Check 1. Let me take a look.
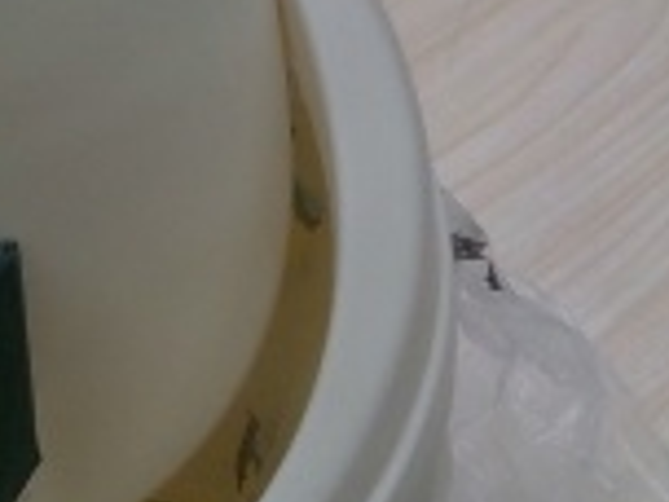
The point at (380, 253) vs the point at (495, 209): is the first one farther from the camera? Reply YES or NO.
NO
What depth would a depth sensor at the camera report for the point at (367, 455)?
about 9.8 cm
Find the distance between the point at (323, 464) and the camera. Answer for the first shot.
about 9.4 cm
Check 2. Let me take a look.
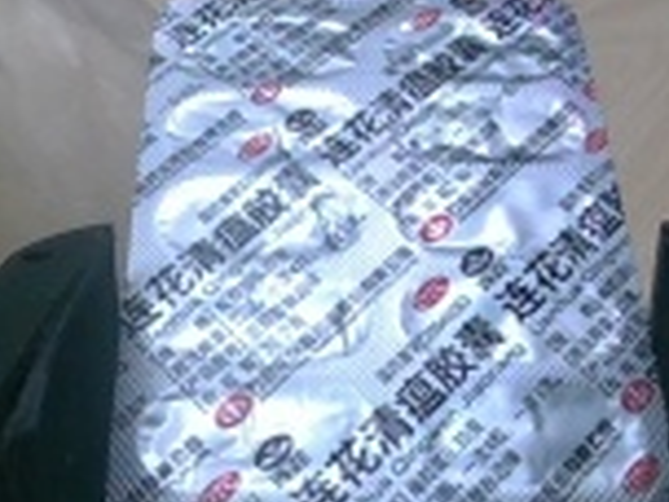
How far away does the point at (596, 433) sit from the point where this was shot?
about 9.4 cm
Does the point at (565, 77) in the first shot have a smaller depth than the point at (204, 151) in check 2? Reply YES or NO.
NO
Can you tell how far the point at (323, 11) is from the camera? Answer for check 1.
about 10.3 cm
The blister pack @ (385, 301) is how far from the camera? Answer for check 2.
about 9.9 cm
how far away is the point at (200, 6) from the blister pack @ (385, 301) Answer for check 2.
about 5.8 cm
